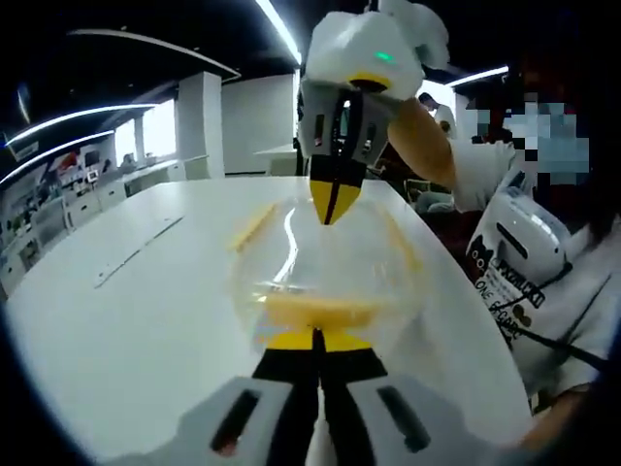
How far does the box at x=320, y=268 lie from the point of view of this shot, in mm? The box at x=320, y=268 sits about 267 millimeters away.
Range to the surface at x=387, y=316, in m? About 0.192 meters.
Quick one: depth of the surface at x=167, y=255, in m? About 0.286 meters from the camera.
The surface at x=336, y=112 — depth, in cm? I'd estimate 14.4 centimeters.
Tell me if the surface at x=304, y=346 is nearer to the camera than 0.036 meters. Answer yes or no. No.
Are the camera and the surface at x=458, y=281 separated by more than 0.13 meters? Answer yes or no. Yes.
